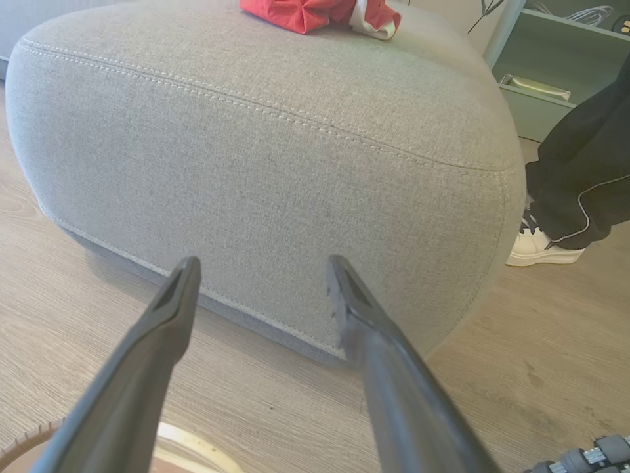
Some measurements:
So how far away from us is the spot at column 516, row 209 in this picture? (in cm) 26.9
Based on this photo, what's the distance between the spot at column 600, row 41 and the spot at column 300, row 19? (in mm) 1523
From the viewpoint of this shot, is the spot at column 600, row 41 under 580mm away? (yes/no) No
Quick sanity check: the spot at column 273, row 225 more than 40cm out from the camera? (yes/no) No
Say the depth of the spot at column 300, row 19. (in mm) 309
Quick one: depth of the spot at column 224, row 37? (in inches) 11.2
